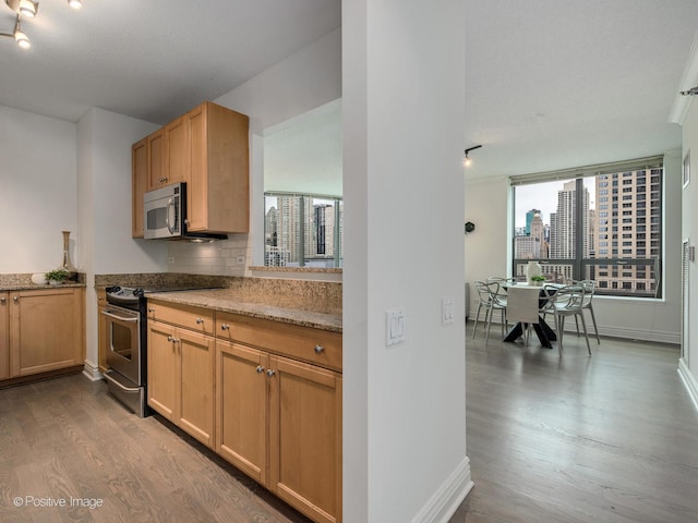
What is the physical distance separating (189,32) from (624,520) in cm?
353

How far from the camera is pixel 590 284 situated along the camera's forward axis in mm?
4938

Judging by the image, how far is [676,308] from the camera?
4.95 meters

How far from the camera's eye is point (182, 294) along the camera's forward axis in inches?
101

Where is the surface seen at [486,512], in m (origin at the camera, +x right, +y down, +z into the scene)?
(0.64, 1.17, 1.69)

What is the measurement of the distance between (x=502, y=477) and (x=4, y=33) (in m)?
4.01

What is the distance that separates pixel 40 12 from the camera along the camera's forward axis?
6.99 feet

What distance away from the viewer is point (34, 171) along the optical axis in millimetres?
3590

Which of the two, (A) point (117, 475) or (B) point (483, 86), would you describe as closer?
(A) point (117, 475)

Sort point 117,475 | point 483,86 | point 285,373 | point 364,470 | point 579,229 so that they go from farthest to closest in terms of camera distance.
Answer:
1. point 579,229
2. point 483,86
3. point 117,475
4. point 285,373
5. point 364,470

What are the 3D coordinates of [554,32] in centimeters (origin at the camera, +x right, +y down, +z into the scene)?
(131, -146, 230)

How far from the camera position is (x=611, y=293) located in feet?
18.3

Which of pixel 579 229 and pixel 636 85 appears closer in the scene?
pixel 636 85

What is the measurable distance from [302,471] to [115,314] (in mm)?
2269

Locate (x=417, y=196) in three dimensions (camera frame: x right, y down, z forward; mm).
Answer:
(276, -263, 1470)

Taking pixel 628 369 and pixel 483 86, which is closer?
pixel 483 86

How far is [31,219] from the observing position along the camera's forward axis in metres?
3.58

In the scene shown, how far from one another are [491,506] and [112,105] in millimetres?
4264

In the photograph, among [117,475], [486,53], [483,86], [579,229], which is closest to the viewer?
[117,475]

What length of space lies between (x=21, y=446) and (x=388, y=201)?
2.75 meters

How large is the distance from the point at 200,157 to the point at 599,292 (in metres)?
5.98

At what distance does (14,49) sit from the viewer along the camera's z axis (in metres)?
2.50

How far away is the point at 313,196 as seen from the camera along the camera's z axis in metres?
7.97
